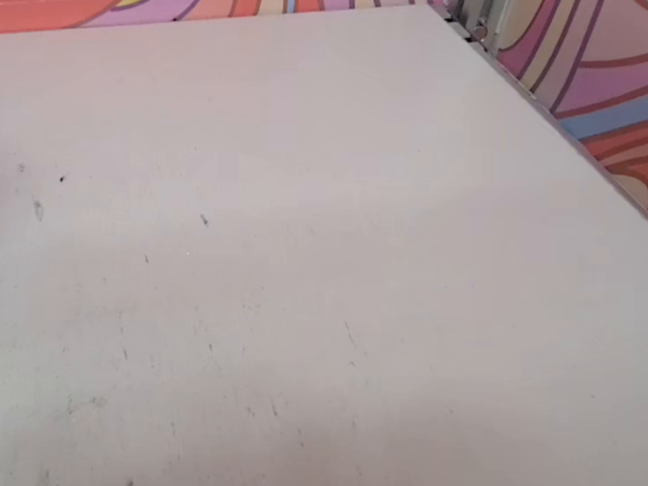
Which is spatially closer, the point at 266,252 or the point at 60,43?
the point at 266,252

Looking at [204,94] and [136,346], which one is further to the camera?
[204,94]

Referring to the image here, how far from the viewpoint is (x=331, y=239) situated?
0.856 feet

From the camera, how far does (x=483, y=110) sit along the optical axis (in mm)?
346

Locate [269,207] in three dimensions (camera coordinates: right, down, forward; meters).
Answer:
(-0.027, -0.016, 0.268)

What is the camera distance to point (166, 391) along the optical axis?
20.0 centimetres

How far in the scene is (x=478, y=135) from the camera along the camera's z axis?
1.081ft

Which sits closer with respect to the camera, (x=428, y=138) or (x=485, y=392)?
(x=485, y=392)

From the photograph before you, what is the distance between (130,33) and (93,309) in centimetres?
21.0

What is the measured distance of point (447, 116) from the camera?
13.31 inches

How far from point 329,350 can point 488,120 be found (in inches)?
7.05

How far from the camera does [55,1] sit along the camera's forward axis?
0.374 metres

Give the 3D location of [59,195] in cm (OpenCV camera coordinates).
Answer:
(-12.2, -2.0, 25.2)

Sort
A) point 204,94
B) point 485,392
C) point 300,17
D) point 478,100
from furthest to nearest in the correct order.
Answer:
1. point 300,17
2. point 478,100
3. point 204,94
4. point 485,392

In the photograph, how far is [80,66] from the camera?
1.066 feet

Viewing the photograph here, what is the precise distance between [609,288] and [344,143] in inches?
5.22

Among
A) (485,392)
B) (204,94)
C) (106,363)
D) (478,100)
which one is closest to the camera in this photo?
(106,363)

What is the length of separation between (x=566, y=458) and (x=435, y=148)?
0.155 meters

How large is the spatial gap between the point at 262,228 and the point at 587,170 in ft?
0.563

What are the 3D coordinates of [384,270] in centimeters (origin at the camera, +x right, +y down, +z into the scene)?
(2.2, 1.0, 25.3)

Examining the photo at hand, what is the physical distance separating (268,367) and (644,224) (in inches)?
7.58

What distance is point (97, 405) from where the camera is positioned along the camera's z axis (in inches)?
7.55

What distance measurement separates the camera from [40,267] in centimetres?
22.4
